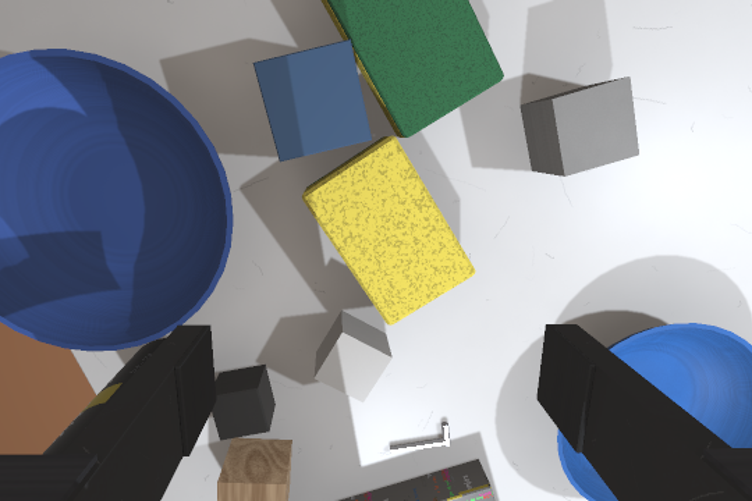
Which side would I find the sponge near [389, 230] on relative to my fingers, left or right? right
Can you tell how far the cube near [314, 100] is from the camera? 20.9 cm
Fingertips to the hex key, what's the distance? 21.2 cm
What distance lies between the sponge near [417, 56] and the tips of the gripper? 16.4 cm
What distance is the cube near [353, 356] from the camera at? 25.7 cm
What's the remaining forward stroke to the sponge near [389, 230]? 11.8 cm
